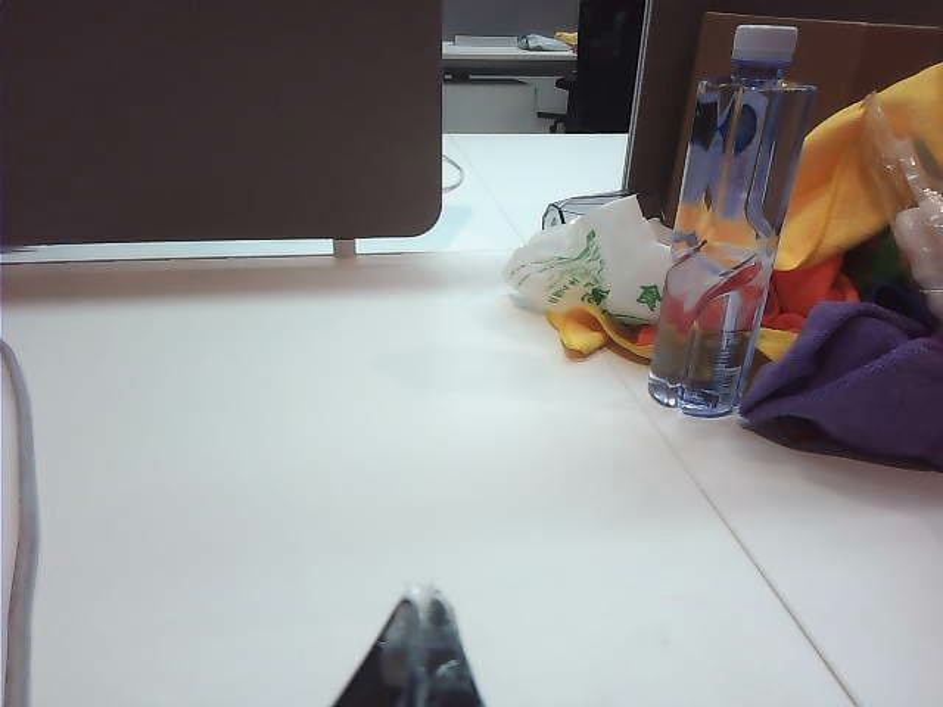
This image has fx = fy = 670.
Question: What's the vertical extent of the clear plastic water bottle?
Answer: around 23.1 cm

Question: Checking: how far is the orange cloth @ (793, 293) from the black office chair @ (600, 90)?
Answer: around 301.6 cm

